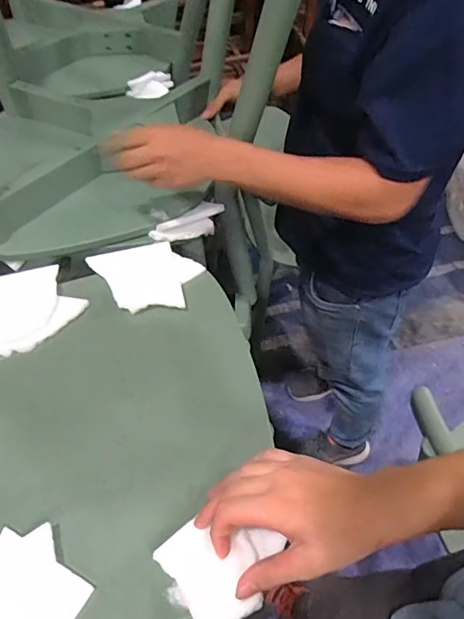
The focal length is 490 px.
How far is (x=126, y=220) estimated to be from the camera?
2.424 feet

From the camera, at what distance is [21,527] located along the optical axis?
477 millimetres

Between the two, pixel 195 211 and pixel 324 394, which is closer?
pixel 195 211

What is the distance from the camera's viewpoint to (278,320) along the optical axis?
1848 millimetres

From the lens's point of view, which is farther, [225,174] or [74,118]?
[74,118]

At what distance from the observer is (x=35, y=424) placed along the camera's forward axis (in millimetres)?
553

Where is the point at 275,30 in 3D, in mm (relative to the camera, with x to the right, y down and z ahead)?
(58, -373, 652)

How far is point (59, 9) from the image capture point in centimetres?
115.0

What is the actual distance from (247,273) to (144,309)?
0.36 meters

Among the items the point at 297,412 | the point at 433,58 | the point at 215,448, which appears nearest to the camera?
the point at 215,448

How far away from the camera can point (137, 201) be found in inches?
29.42

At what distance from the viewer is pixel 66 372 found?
0.60 m

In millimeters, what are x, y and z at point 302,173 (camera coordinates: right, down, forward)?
(88, -169, 606)

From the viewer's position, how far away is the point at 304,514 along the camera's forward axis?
38.8 cm

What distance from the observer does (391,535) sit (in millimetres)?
382

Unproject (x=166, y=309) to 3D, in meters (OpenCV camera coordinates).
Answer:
(-0.086, 0.000, 0.641)

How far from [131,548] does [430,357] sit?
4.973 feet

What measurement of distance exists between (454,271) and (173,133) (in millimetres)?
1736

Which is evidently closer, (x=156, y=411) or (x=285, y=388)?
(x=156, y=411)

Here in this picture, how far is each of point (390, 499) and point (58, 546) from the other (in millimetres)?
308

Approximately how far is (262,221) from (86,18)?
0.62 metres

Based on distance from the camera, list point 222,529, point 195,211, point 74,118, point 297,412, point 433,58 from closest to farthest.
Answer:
point 222,529 < point 433,58 < point 195,211 < point 74,118 < point 297,412

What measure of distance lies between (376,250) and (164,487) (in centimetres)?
54.8
